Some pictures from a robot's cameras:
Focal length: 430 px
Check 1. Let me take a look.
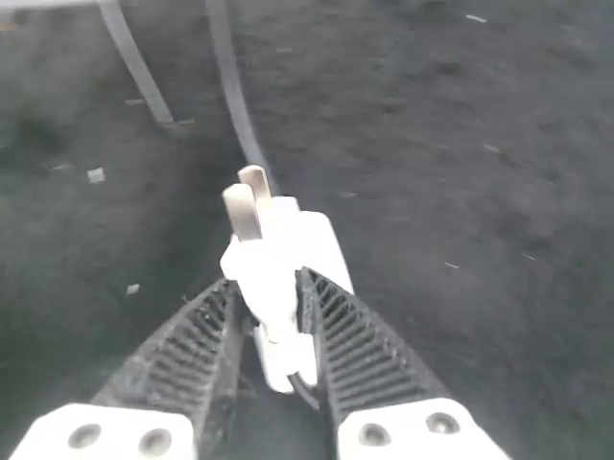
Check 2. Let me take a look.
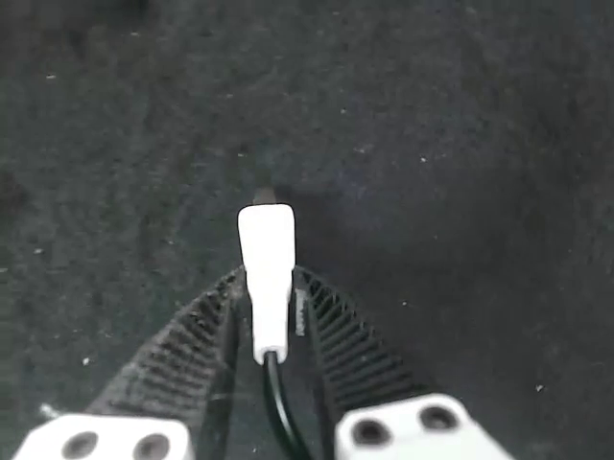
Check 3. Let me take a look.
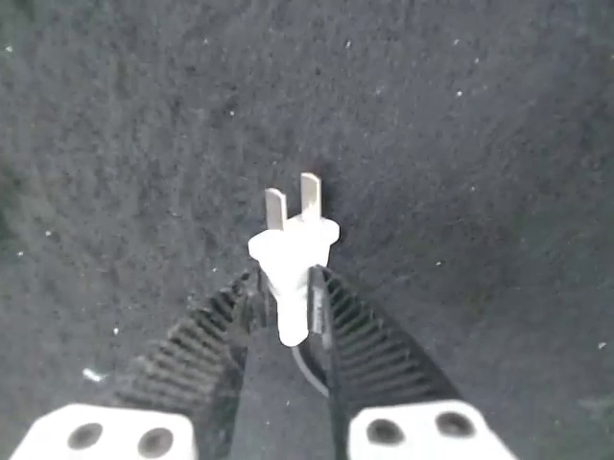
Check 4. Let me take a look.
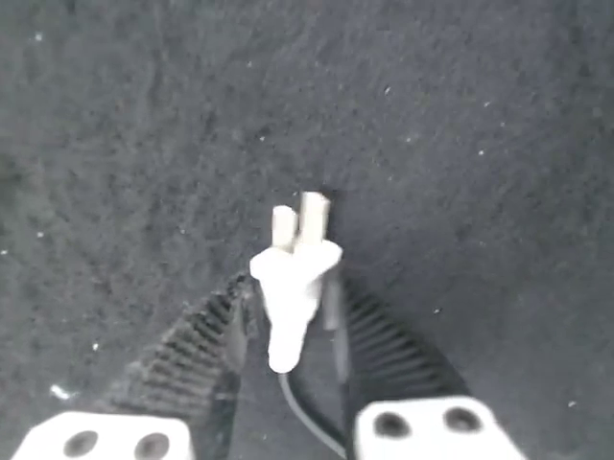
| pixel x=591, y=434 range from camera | 0.145 m. |
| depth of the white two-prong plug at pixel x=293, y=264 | 0.114 m. |
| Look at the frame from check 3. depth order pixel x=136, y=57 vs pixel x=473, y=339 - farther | Pixel x=473, y=339. |
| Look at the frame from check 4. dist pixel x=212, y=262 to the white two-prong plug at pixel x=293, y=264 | 0.024 m. |
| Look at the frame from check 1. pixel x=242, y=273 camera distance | 0.110 m. |
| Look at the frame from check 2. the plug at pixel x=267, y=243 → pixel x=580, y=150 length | 0.110 m. |
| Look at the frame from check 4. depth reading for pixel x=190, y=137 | 0.112 m. |
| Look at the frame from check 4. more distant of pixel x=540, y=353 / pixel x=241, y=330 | Pixel x=540, y=353. |
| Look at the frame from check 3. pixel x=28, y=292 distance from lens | 0.134 m. |
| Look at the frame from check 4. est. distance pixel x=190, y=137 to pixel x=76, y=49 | 0.033 m. |
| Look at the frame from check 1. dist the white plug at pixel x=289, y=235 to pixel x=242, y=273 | 0.018 m. |
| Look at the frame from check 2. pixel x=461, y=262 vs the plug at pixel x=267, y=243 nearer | The plug at pixel x=267, y=243. |
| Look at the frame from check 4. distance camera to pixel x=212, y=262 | 0.122 m. |
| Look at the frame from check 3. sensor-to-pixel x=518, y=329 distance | 0.136 m. |
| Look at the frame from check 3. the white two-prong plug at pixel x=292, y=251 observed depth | 0.114 m. |
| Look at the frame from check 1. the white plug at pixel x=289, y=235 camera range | 0.119 m. |
